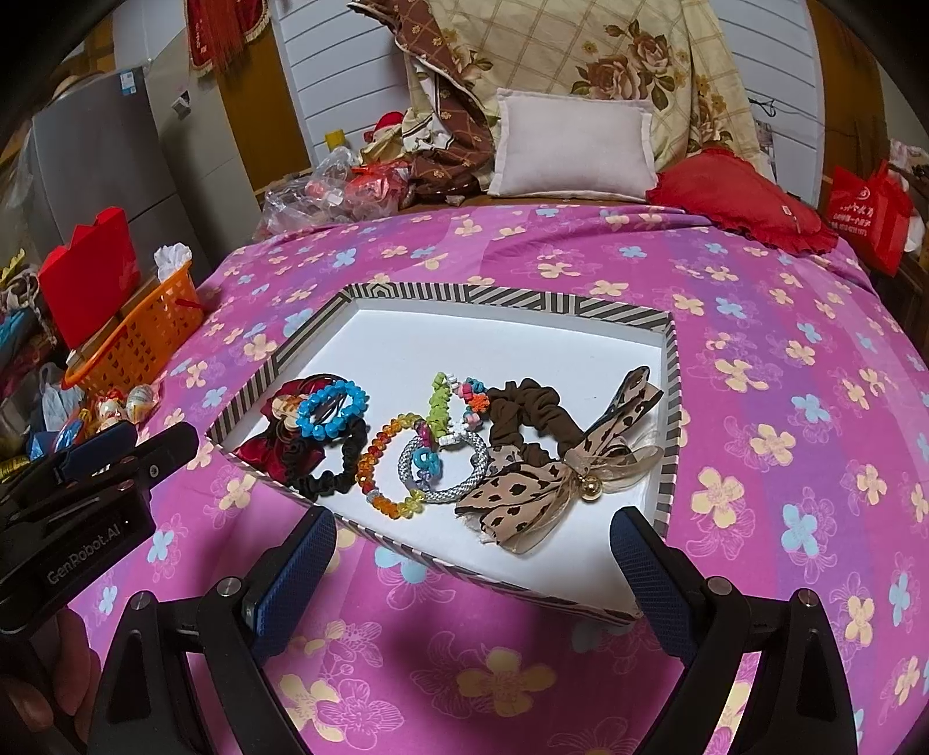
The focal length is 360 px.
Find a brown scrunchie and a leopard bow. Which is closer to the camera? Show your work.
Brown scrunchie: pixel (530, 405), depth ≈ 22.1 cm
Leopard bow: pixel (517, 504), depth ≈ 18.3 cm
Compare the depths: 18.3 < 22.1
Closer to the camera: leopard bow
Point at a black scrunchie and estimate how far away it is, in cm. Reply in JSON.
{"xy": [330, 483], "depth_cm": 22.8}
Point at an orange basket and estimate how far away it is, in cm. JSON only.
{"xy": [172, 315], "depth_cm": 44.6}
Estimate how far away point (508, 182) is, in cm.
72.9
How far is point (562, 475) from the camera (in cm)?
18.8
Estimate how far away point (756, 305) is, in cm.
29.6
